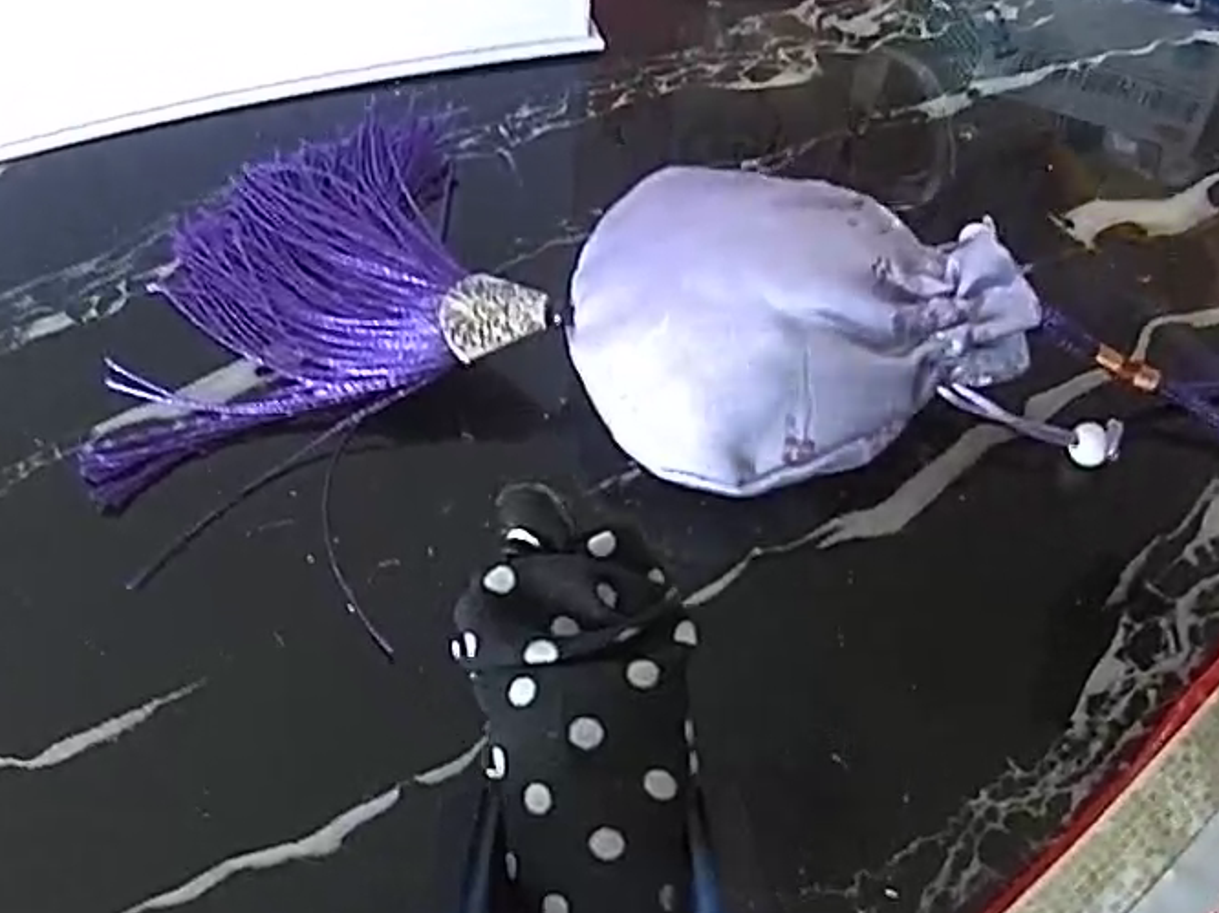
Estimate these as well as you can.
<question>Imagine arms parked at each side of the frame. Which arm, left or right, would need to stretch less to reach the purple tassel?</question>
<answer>Left</answer>
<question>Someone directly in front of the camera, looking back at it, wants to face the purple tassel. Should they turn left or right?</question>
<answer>Right</answer>
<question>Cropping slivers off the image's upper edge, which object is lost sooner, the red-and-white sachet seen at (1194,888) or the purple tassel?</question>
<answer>The purple tassel</answer>
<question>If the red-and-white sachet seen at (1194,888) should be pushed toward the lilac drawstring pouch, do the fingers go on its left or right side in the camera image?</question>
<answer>Right</answer>
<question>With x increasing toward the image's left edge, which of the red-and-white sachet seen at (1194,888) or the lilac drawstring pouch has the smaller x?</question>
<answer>The red-and-white sachet</answer>
